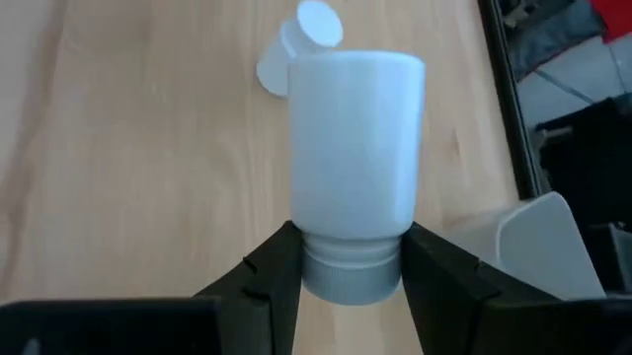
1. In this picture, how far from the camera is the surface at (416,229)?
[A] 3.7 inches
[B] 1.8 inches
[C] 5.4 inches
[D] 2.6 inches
[A] 3.7 inches
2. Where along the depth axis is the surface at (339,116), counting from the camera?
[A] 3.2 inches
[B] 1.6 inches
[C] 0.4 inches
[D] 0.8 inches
[A] 3.2 inches
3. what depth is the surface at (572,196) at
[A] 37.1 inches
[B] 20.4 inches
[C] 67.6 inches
[C] 67.6 inches
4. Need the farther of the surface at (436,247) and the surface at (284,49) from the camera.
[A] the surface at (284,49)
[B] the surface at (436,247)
[A] the surface at (284,49)
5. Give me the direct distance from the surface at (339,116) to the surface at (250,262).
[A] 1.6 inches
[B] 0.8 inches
[A] 1.6 inches
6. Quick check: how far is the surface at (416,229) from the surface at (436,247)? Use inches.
0.5 inches
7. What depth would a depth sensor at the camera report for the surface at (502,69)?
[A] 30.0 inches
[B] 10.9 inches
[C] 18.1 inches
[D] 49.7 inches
[C] 18.1 inches
